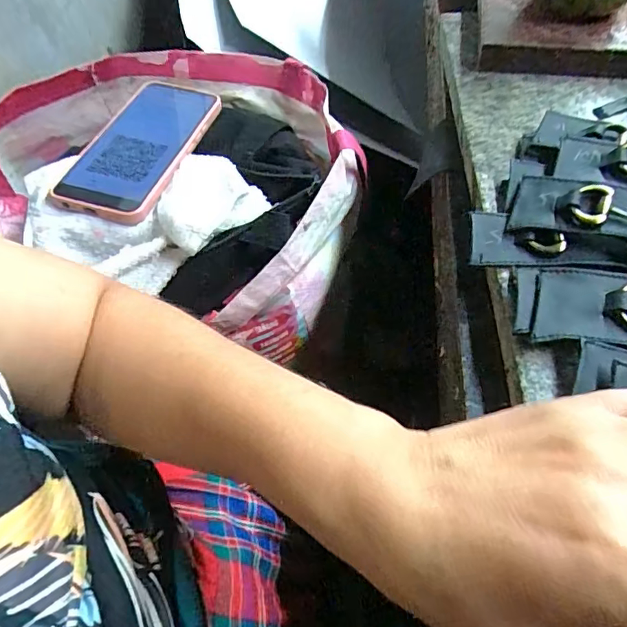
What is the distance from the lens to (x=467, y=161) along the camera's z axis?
0.316 meters

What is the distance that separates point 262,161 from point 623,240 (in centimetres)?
27.4

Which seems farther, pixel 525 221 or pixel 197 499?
pixel 197 499

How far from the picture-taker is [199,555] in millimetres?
287

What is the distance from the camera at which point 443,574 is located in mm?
138

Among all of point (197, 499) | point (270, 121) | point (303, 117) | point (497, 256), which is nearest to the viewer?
point (497, 256)

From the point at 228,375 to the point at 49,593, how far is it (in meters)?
0.105

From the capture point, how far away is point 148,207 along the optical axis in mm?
377

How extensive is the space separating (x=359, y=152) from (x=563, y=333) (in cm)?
25.2

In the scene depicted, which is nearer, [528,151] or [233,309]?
[528,151]

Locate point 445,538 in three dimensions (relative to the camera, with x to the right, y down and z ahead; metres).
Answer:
(0.038, 0.065, 0.141)

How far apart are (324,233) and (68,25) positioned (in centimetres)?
57.3

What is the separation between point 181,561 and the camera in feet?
0.895

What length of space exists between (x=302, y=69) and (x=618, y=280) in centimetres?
35.5

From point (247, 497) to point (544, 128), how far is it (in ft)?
1.023

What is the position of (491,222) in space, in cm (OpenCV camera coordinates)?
(9.9, -5.1, 26.7)

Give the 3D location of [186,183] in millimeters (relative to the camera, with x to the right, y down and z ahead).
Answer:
(-102, -105, 394)

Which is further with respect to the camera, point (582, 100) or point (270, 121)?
point (270, 121)

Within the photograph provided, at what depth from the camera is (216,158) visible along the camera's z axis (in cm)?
40.6

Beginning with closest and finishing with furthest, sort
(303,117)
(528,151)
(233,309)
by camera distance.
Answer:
(528,151) < (233,309) < (303,117)

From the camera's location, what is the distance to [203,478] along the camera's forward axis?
339mm

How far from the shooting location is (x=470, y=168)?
312 millimetres

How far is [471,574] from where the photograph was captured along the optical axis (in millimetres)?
134
